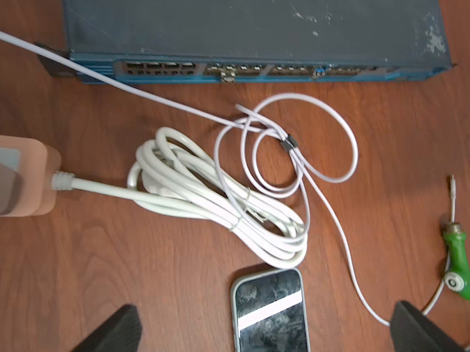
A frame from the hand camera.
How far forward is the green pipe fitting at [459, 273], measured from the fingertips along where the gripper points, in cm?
about 20 cm
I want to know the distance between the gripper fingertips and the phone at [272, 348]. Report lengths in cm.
about 20 cm
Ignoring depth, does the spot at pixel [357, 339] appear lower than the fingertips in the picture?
yes
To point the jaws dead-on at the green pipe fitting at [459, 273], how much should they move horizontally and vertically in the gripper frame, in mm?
right: 264 mm, down: 208 mm
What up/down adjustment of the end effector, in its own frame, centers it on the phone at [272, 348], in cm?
down: 18 cm
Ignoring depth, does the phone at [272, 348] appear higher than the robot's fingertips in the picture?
no
